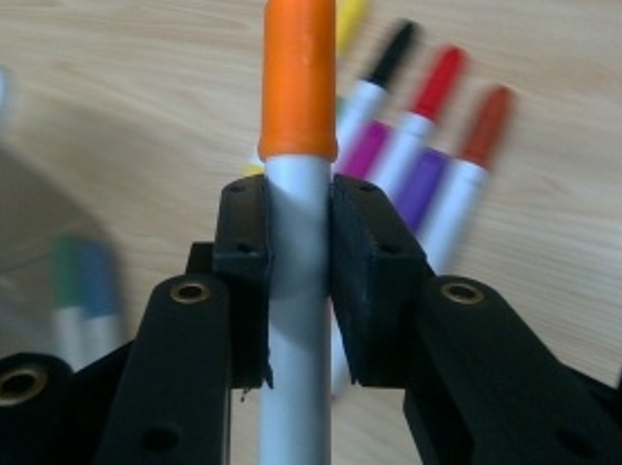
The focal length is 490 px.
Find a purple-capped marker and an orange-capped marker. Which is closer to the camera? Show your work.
Purple-capped marker: pixel (417, 193), depth: about 23.2 cm
Orange-capped marker: pixel (298, 128), depth: about 10.1 cm
Depths: 10.1 < 23.2
Closer to the camera: orange-capped marker
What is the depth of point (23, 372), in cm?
6.1
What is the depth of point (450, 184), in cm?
22.8
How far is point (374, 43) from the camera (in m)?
0.286
